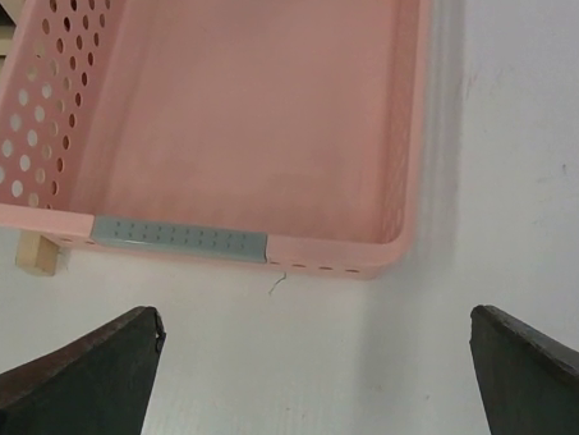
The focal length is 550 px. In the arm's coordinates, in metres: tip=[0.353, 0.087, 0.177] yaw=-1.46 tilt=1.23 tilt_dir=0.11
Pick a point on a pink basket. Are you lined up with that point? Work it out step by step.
Pink basket: at (206, 120)
Going straight down, the gripper lands at: (314, 385)
Error right in the picture ≈ -0.070 m
Error up in the picture ≈ 0.166 m
Picture right, in the arm's axes = (cos(yaw), sin(yaw)) = (cos(-1.46), sin(-1.46)) = (0.111, -0.994)
Picture up, in the arm's axes = (-sin(yaw), cos(yaw)) = (0.994, 0.111)
Move = error right * picture right + error up * picture up = -0.070 * (0.111, -0.994) + 0.166 * (0.994, 0.111) = (0.157, 0.088) m
Goal = tip + move = (0.353, 0.087) + (0.157, 0.088) = (0.510, 0.175) m
Length of the move = sqrt(0.157^2 + 0.088^2) = 0.180 m
Lined up (within 0.02 m)? 0.180 >= 0.02, so no
